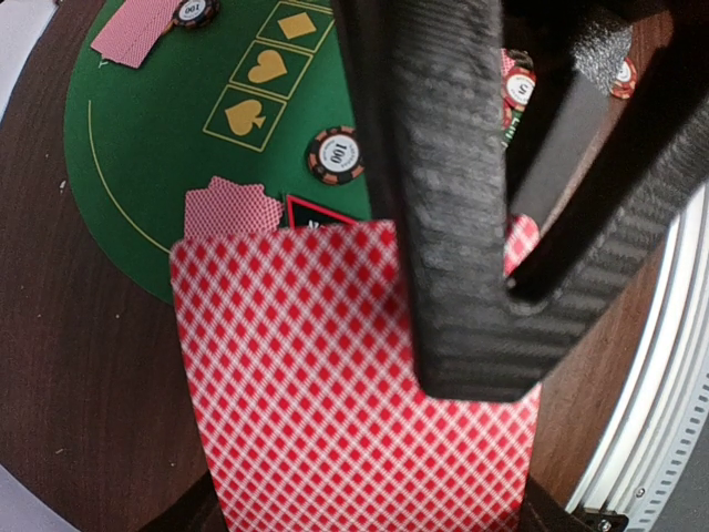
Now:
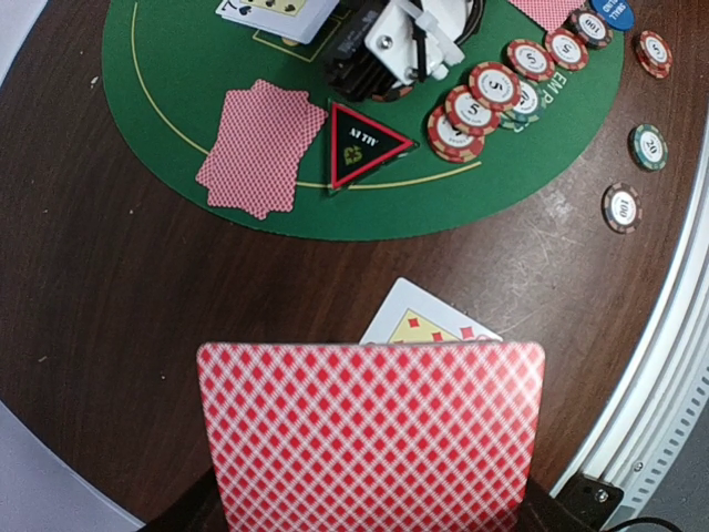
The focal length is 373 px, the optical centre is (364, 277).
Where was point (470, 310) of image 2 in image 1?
hidden
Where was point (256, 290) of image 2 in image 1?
hidden
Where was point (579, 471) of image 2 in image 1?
[580, 505]
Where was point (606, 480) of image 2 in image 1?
[609, 509]
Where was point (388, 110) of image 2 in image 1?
[343, 193]
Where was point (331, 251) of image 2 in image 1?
hidden
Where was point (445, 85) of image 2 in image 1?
hidden
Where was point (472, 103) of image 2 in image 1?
hidden
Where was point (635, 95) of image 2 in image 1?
[601, 123]
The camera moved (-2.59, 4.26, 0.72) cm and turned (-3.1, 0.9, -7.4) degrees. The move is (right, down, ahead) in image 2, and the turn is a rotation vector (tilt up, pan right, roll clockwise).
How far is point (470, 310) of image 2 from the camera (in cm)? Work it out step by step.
Match in image 1: hidden, so can't triangulate
Depth ≈ 25.0 cm
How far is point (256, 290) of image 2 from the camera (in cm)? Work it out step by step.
Match in image 1: hidden, so can't triangulate
Depth ≈ 25.2 cm
